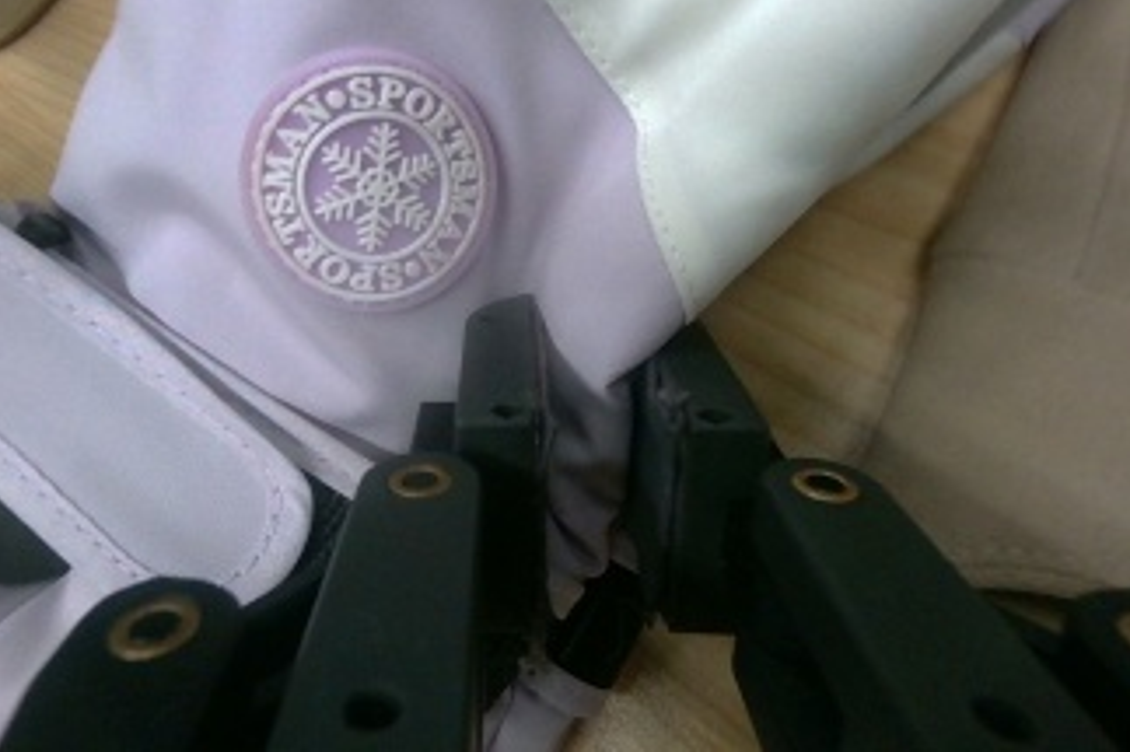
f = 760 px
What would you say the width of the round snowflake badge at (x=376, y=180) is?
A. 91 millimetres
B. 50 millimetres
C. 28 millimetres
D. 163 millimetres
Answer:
C.
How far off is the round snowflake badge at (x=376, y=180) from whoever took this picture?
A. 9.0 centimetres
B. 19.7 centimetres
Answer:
A.
